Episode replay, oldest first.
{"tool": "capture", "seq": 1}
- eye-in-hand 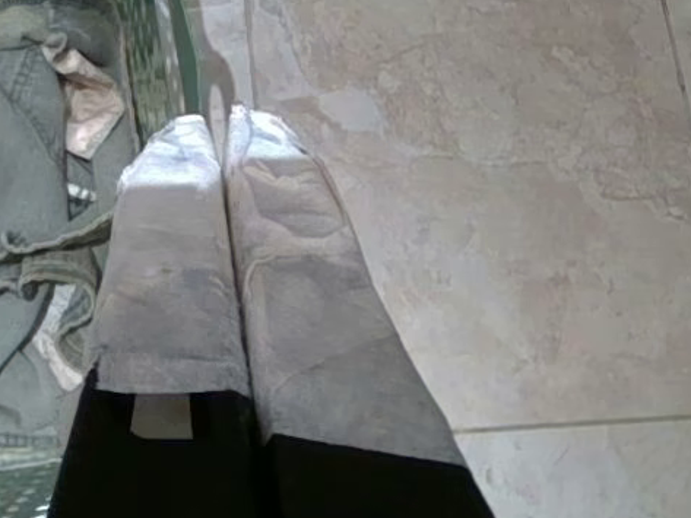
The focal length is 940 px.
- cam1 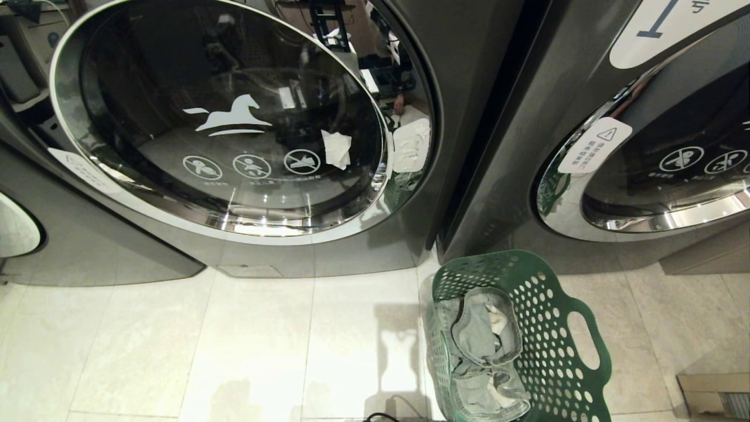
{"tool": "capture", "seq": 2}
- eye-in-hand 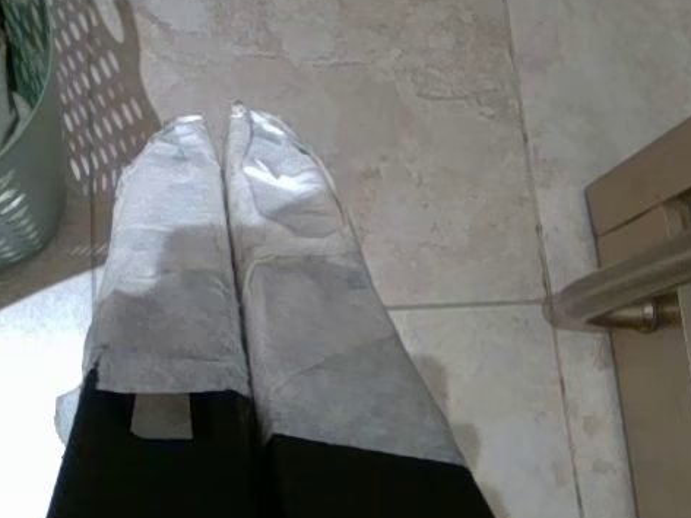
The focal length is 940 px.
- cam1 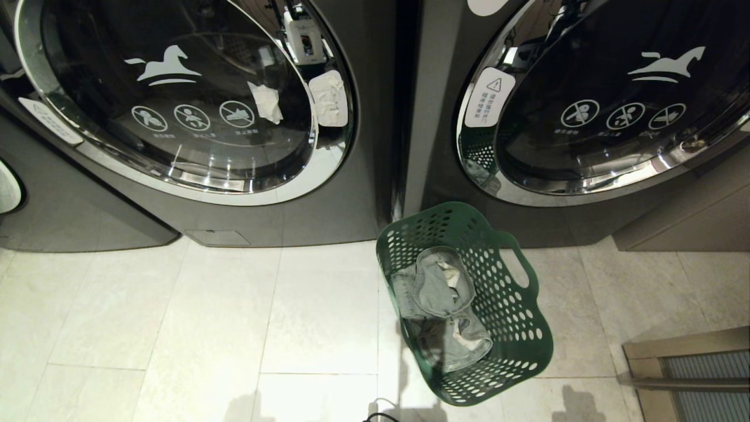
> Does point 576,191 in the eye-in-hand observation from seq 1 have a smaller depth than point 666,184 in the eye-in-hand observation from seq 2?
No
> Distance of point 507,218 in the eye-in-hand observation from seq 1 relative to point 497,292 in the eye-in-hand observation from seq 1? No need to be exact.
About 6 centimetres
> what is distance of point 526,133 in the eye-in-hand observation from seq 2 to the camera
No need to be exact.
About 76 centimetres
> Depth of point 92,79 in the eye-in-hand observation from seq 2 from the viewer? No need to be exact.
About 71 centimetres
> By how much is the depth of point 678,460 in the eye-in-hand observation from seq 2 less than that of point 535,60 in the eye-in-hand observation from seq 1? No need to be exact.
13 centimetres
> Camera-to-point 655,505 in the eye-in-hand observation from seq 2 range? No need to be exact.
About 68 centimetres
